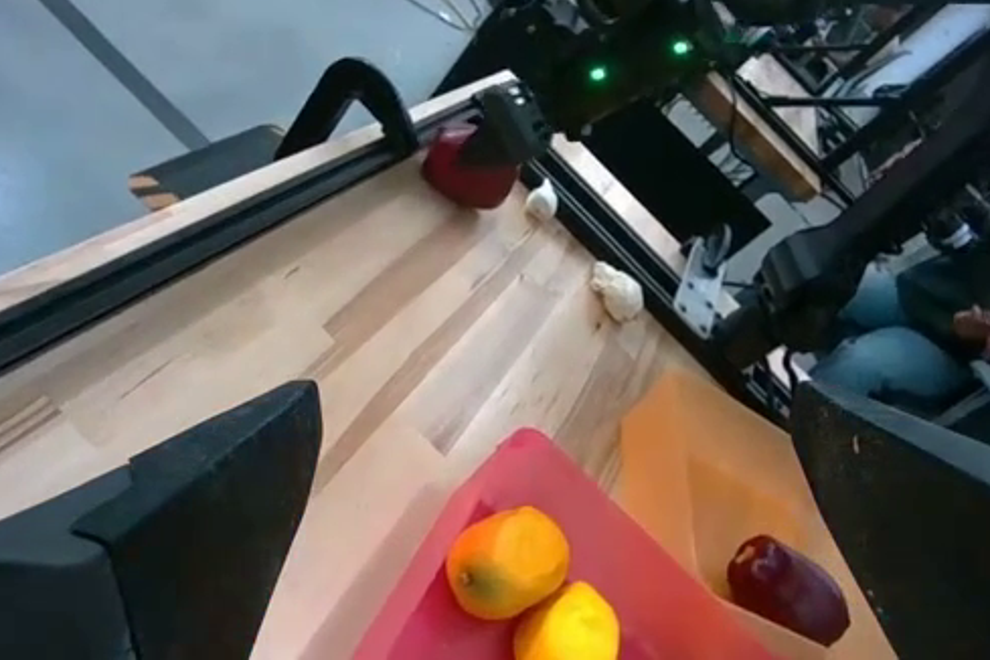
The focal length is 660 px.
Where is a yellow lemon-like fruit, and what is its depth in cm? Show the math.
Location: (569, 630)
Edges: (521, 620), (616, 620)
Apparent size = 616 - 521 = 95 px
Real size ≈ 5.3 cm
Depth = focal length · real size / apparent size = 660 · 5.3 / 95 = 36.8 cm
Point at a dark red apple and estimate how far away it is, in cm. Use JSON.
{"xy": [786, 590], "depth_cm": 46.7}
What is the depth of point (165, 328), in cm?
35.3
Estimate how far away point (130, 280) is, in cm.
34.8
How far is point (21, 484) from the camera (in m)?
0.274
